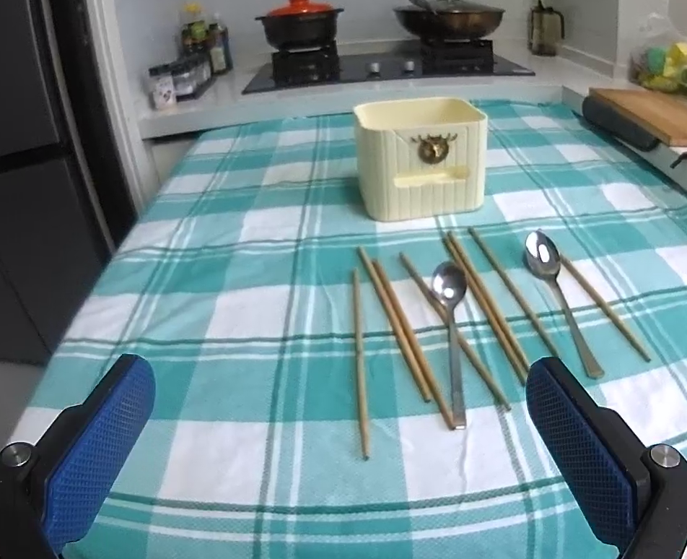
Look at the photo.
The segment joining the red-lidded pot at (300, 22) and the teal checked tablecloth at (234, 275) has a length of 0.837 m.
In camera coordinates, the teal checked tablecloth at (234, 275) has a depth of 0.499 m.
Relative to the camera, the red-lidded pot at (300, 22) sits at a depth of 1.016 m.
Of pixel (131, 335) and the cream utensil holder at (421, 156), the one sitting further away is the cream utensil holder at (421, 156).
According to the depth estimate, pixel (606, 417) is 0.081 m from the camera.
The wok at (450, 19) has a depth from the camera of 0.970 m.
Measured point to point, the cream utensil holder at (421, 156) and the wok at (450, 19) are 0.707 m apart.
